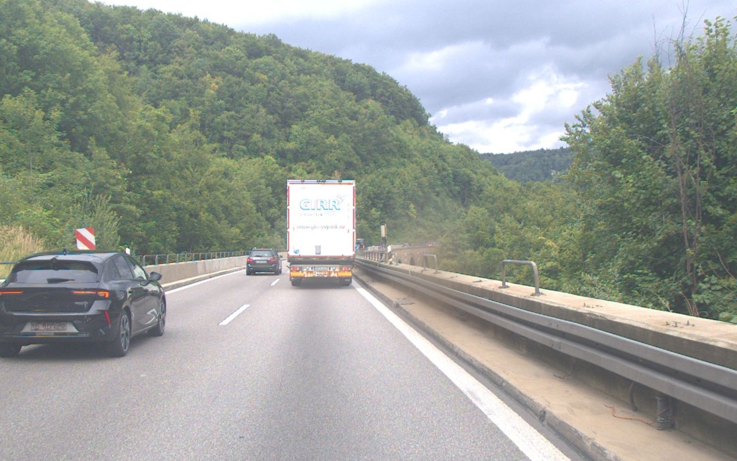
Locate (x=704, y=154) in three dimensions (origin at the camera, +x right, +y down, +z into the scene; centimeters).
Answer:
(669, -144, 1652)

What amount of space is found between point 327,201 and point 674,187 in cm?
1461

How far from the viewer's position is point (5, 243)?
23.2 meters

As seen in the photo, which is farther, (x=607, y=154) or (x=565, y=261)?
(x=565, y=261)

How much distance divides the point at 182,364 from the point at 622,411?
626 centimetres

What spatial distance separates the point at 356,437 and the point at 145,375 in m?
4.12

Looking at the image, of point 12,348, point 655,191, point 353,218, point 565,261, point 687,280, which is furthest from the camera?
point 353,218

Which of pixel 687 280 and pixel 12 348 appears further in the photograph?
pixel 687 280

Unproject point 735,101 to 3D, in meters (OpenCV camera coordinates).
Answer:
(7.43, -2.49, 16.84)

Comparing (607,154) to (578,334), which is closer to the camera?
(578,334)

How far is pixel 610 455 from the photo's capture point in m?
5.83

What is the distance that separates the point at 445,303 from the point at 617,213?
698 cm

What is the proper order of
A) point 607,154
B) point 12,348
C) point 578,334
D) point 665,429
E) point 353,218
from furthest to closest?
point 353,218 > point 607,154 > point 12,348 > point 578,334 > point 665,429

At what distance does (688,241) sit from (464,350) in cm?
774

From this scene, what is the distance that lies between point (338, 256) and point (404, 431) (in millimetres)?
22578

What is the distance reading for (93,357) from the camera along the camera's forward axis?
9915 mm

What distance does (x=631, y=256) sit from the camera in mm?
17949

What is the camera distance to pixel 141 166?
61.3 metres

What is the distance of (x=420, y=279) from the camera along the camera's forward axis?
69.8 feet

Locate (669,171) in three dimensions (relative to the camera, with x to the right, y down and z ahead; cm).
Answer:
(639, -119, 1757)

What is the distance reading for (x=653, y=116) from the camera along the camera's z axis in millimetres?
18861

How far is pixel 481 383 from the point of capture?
954cm

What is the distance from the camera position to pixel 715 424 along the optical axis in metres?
5.64
